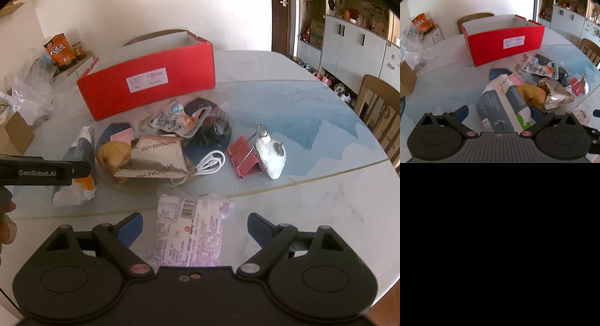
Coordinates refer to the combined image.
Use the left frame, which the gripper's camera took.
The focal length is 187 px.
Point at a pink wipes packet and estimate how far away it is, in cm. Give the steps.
Position in the image: (190, 233)
Edges: (156, 225), (221, 239)
Size in pixels = √((221 − 156)² + (239 − 225)²) = 66 px
Actual size ≈ 5.8 cm
Depth = focal length × actual size ÷ size in pixels = 187 × 5.8 ÷ 66 = 16.4 cm
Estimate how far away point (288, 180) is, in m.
0.218
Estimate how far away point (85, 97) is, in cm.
31.3
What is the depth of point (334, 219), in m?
0.174
